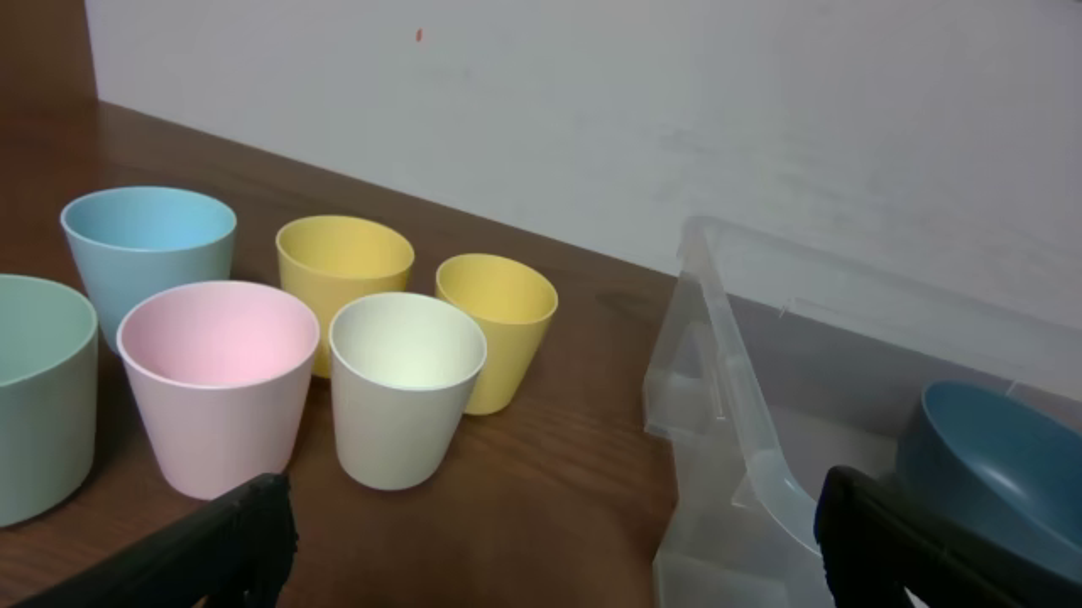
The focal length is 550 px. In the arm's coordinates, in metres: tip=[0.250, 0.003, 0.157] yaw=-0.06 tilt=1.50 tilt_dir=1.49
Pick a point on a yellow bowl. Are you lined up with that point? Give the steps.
Yellow bowl: pixel (501, 293)
Going straight down, the gripper lands: below the picture
Error right in the picture ≈ 0.002 m
Error up in the picture ≈ 0.255 m
Picture right, in the arm's axes = (cos(yaw), sin(yaw)) = (cos(-0.06), sin(-0.06)) = (0.998, -0.060)
Picture up, in the arm's axes = (-sin(yaw), cos(yaw)) = (0.060, 0.998)
Move = error right * picture right + error up * picture up = 0.002 * (0.998, -0.060) + 0.255 * (0.060, 0.998) = (0.017, 0.254) m
Goal = tip + move = (0.250, 0.003) + (0.017, 0.254) = (0.267, 0.257) m
Distance to move = sqrt(0.017^2 + 0.254^2) = 0.255 m
Lined up (within 0.02 m)? 0.255 >= 0.02, so no
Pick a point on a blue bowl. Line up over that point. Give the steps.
Blue bowl: pixel (989, 456)
Going straight down, the gripper lands: below the picture
Error right in the picture ≈ 0.350 m
Error up in the picture ≈ 0.203 m
Picture right, in the arm's axes = (cos(yaw), sin(yaw)) = (cos(-0.06), sin(-0.06)) = (0.998, -0.060)
Picture up, in the arm's axes = (-sin(yaw), cos(yaw)) = (0.060, 0.998)
Move = error right * picture right + error up * picture up = 0.350 * (0.998, -0.060) + 0.203 * (0.060, 0.998) = (0.361, 0.182) m
Goal = tip + move = (0.250, 0.003) + (0.361, 0.182) = (0.611, 0.185) m
Distance to move = sqrt(0.361^2 + 0.182^2) = 0.404 m
Lined up before the move (within 0.02 m)? 0.404 >= 0.02, so no
